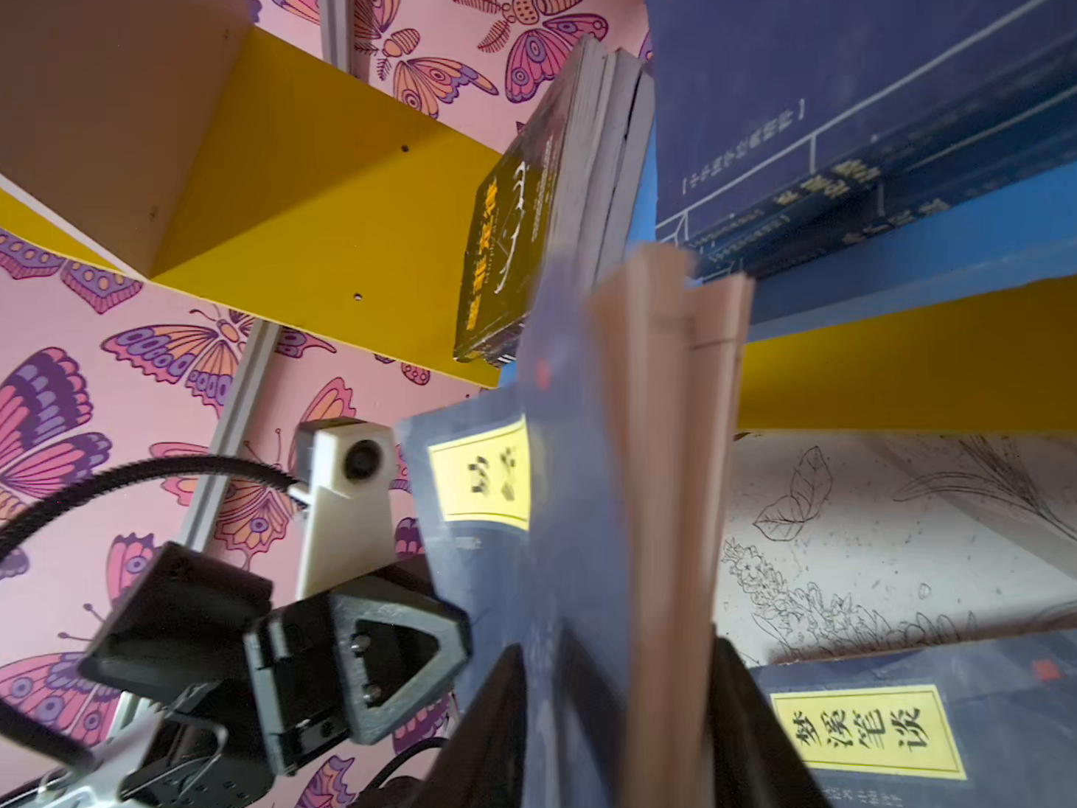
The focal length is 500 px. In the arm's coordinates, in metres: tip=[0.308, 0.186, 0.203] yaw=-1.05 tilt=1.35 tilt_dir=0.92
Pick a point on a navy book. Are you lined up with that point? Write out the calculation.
Navy book: at (1045, 735)
Spot straight below the gripper: (606, 671)
Error right in the picture ≈ -0.008 m, after correcting for the viewing angle (in raw pixels, the point is right of the landing spot)
Error up in the picture ≈ -0.004 m
Picture right, in the arm's axes = (cos(yaw), sin(yaw)) = (cos(-1.05), sin(-1.05)) = (0.498, -0.867)
Picture up, in the arm's axes = (-sin(yaw), cos(yaw)) = (0.867, 0.498)
Move = error right × picture right + error up × picture up = -0.008 × (0.498, -0.867) + (-0.004) × (0.867, 0.498) = (-0.007, 0.005) m
New position = tip + move = (0.308, 0.186) + (-0.007, 0.005) = (0.301, 0.191) m
Length of the move = √((-0.007)² + 0.005²) = 0.009 m
Lined up (within 0.02 m)? 0.009 < 0.02, so yes
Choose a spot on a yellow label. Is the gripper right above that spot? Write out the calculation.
Yellow label: at (878, 728)
Spot straight below the gripper: (606, 671)
Error right in the picture ≈ -0.072 m, after correcting for the viewing angle (in raw pixels, the point is right of the landing spot)
Error up in the picture ≈ 0.002 m
Picture right, in the arm's axes = (cos(yaw), sin(yaw)) = (cos(-1.05), sin(-1.05)) = (0.498, -0.867)
Picture up, in the arm's axes = (-sin(yaw), cos(yaw)) = (0.867, 0.498)
Move = error right × picture right + error up × picture up = -0.072 × (0.498, -0.867) + 0.002 × (0.867, 0.498) = (-0.034, 0.063) m
New position = tip + move = (0.308, 0.186) + (-0.034, 0.063) = (0.274, 0.249) m
Length of the move = √((-0.034)² + 0.063²) = 0.072 m
Lined up (within 0.02 m)? 0.072 ≥ 0.02, so no
